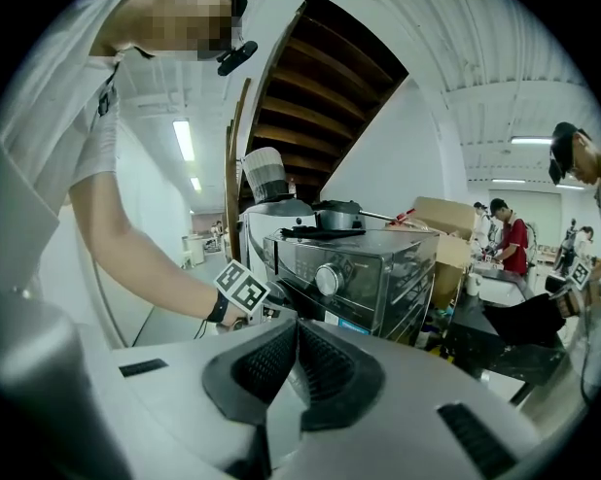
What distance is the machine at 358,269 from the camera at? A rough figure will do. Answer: It's 24 cm away.
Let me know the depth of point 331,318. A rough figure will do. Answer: Roughly 30 cm from the viewpoint.
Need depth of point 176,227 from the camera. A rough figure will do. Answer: Maybe 285 cm.
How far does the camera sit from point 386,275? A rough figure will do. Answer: Approximately 21 cm.
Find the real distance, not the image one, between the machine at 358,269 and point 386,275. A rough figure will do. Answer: Best guess: 5 cm.
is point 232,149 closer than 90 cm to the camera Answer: Nope
